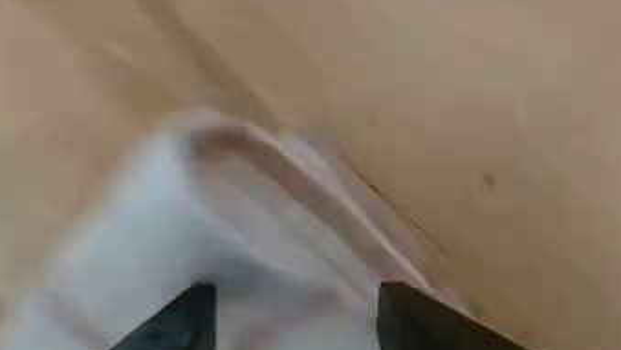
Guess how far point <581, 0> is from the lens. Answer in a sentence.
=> Point <581, 0> is at a depth of 14.1cm.
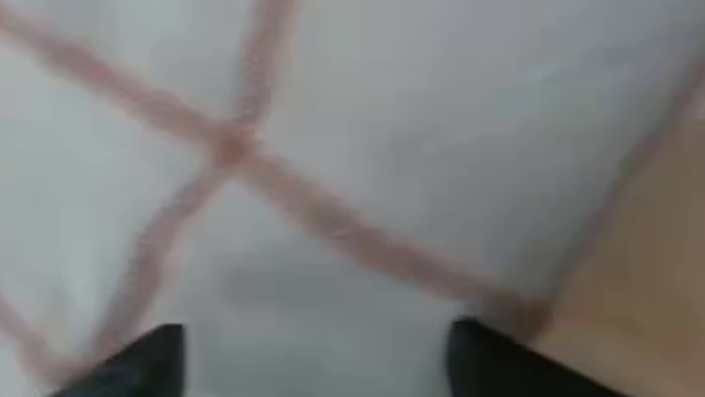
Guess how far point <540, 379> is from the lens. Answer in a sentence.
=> Point <540, 379> is at a depth of 8.1cm.
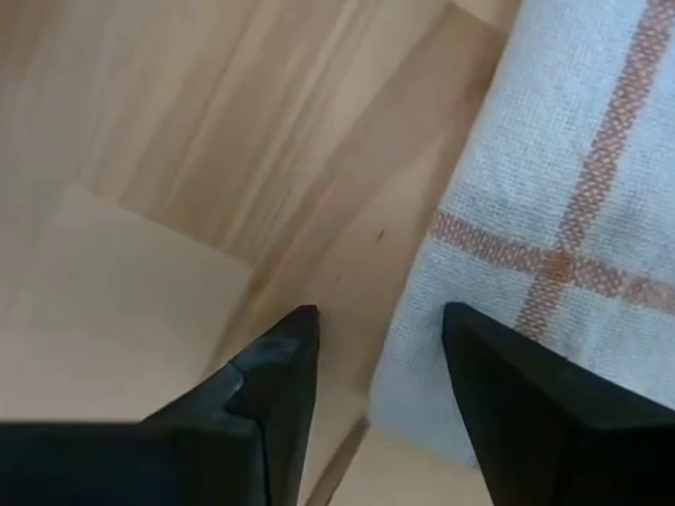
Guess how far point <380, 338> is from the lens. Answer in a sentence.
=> Point <380, 338> is at a depth of 9.9cm.
